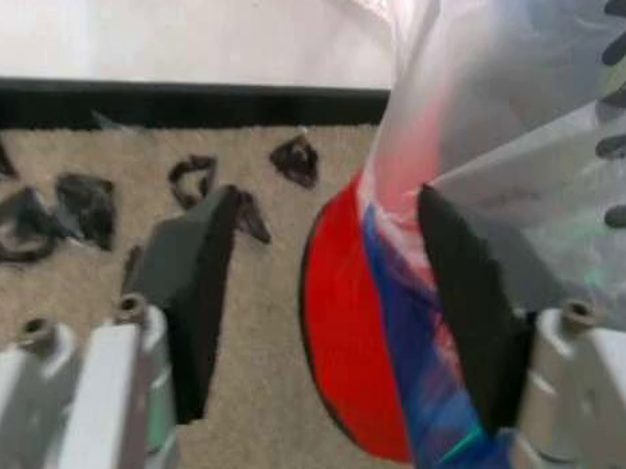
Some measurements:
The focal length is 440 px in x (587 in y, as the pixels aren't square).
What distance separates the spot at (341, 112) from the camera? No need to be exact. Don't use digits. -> Sixty centimetres
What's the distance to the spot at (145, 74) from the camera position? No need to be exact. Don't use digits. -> Forty-six centimetres
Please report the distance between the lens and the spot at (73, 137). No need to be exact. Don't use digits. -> Forty-six centimetres
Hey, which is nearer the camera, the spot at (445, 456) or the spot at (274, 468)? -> The spot at (445, 456)
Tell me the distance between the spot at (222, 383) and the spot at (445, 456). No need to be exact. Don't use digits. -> Twenty-nine centimetres
